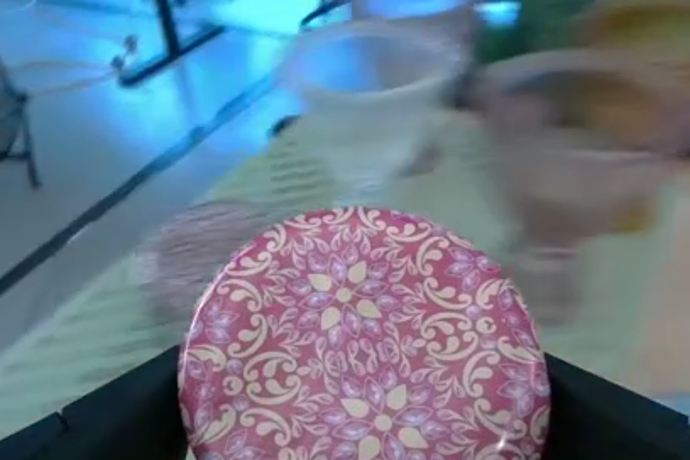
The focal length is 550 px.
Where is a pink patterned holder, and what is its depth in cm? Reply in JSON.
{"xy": [362, 379], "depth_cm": 8.5}
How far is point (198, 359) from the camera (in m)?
0.087
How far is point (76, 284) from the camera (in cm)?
159.7
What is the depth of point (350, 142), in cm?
19.9
